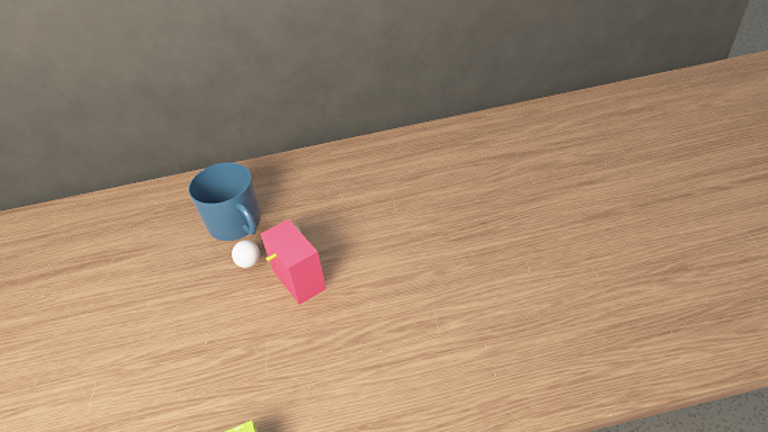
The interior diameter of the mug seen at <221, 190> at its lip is 91 mm.
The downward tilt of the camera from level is 44 degrees.
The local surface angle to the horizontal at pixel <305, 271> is 90 degrees.
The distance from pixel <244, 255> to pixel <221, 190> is 157 mm.
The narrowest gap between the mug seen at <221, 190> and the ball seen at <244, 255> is 14 mm.
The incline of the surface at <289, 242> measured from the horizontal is 0 degrees.
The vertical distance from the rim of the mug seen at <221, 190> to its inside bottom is 74 mm.
